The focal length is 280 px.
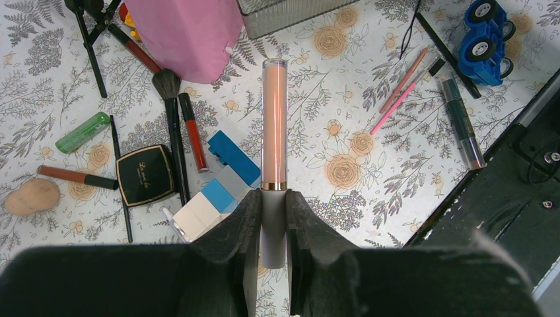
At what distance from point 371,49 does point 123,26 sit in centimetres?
33.9

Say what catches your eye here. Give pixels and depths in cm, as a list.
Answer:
- green tube (82, 132): 35.0 cm
- black compact (144, 174): 33.4 cm
- pink cone (188, 33): 28.7 cm
- peach lip-gloss tube (274, 119): 14.3 cm
- peach sponge (30, 196): 32.1 cm
- red pencil (193, 135): 34.8 cm

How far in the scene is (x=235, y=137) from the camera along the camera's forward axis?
1.167 ft

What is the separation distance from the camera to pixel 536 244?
31.3cm

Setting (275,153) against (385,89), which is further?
(385,89)

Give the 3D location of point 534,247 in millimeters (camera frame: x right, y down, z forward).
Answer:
(282, 95, 313)

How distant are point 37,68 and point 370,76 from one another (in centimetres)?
44.9

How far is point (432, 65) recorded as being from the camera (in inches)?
13.99

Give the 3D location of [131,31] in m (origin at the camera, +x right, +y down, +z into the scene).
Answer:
(-0.196, -0.170, 0.368)

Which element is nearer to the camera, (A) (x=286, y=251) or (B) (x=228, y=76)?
(A) (x=286, y=251)

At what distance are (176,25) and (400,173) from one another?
293 mm

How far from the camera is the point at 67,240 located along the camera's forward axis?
346 millimetres

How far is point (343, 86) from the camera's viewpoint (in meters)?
0.359

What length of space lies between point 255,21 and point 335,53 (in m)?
0.123

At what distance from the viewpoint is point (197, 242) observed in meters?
0.079

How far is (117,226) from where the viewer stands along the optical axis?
1.134ft

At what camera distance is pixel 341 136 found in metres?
0.349

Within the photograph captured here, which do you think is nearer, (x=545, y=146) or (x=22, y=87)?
(x=545, y=146)
